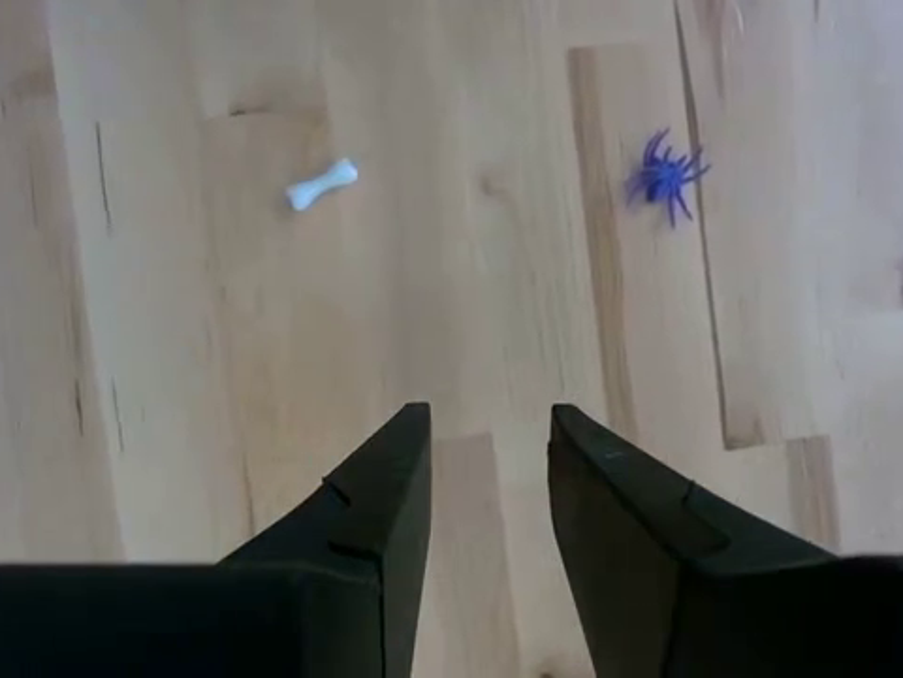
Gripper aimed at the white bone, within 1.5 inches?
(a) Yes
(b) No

b

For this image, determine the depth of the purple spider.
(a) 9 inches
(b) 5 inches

a

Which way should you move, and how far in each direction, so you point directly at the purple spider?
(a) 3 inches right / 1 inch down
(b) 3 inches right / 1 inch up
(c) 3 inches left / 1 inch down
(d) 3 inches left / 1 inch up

b

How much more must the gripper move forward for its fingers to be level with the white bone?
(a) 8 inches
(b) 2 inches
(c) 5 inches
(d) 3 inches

c

